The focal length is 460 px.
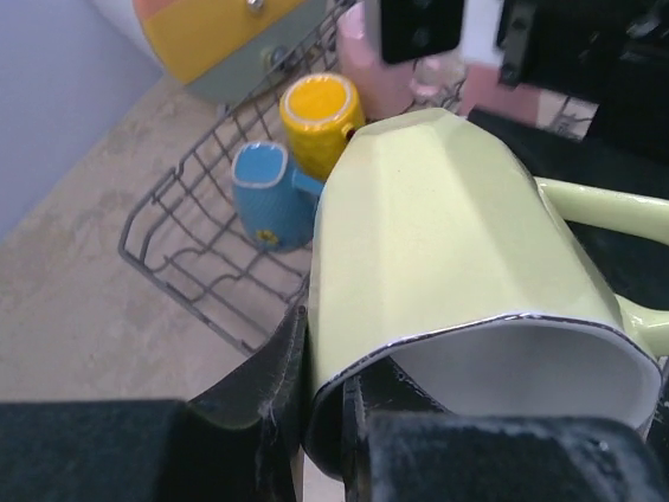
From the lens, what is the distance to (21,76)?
0.529 meters

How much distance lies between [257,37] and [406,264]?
494 mm

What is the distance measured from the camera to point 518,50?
18.9 cm

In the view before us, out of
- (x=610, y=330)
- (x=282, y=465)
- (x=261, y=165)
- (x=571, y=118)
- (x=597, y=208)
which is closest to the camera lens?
(x=282, y=465)

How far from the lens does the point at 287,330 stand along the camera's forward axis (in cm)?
12.0

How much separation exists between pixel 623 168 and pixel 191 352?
41.0 centimetres

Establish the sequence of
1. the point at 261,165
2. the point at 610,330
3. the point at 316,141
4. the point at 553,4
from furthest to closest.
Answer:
the point at 316,141, the point at 261,165, the point at 553,4, the point at 610,330

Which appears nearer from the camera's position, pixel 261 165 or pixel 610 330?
pixel 610 330

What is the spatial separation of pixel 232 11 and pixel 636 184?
445mm

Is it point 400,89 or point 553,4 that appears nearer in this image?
point 553,4

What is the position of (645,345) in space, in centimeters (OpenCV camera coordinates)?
(7.7, 2.3, 10.9)

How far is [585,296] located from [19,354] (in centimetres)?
57.1

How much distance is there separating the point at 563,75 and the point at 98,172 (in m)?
0.576

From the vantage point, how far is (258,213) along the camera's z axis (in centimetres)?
43.3

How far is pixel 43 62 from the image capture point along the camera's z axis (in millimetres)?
539

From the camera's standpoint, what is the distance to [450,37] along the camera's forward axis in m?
0.209

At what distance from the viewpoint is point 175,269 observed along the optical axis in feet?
1.687

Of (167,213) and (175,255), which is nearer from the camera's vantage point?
(167,213)

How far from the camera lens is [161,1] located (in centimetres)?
43.7

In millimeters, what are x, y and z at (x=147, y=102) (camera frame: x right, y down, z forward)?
(-260, -207, 646)

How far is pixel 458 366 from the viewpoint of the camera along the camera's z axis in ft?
0.460

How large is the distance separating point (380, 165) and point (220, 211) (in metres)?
0.426

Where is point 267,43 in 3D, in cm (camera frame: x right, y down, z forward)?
(-7.8, -24.2, 53.4)
